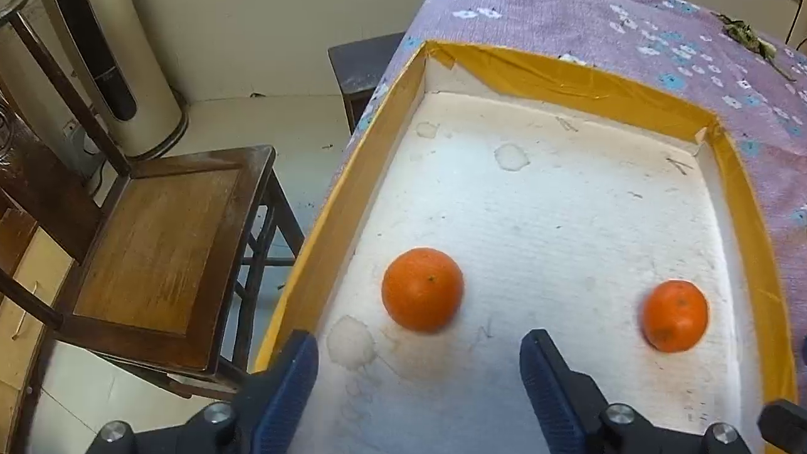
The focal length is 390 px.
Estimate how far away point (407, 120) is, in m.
0.239
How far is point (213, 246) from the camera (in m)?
0.550
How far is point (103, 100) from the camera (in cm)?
113.0
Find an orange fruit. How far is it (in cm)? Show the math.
Position in the image: (421, 285)
Endpoints: (412, 330), (432, 249)
Size in the image = √((432 - 412)² + (330 - 249)²) = 83 px
True size ≈ 3.4 cm
Depth = focal length · true size / size in the image = 390 · 3.4 / 83 = 16.0 cm
